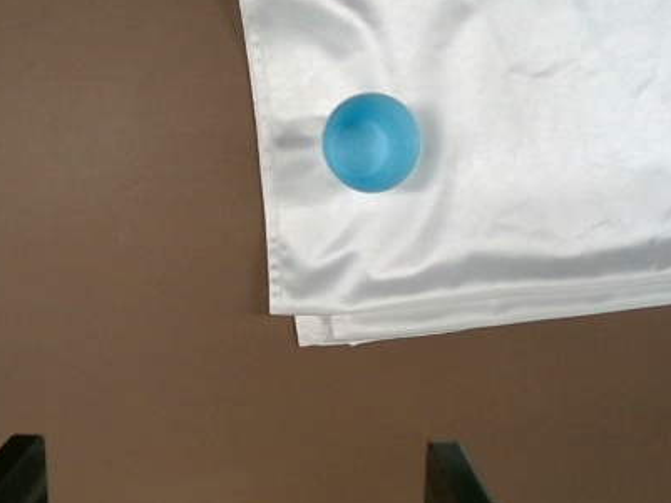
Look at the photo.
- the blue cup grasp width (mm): 72
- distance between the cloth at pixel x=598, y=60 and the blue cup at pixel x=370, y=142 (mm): 238
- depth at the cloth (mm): 558
